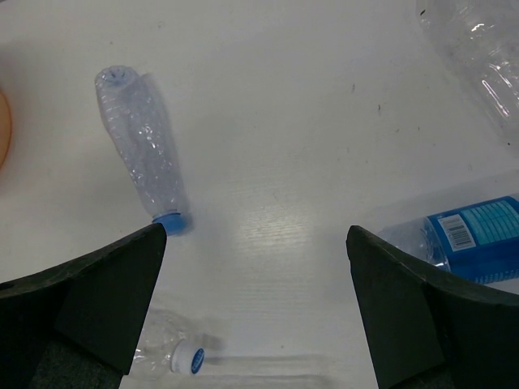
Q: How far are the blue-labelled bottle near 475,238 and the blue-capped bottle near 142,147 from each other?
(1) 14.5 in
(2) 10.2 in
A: 1
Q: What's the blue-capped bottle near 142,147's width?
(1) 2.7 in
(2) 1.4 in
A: 1
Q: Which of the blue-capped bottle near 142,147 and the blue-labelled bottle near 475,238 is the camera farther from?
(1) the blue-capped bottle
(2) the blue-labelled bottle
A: 1
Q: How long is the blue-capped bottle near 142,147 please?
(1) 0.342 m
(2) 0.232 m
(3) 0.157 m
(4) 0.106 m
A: 2
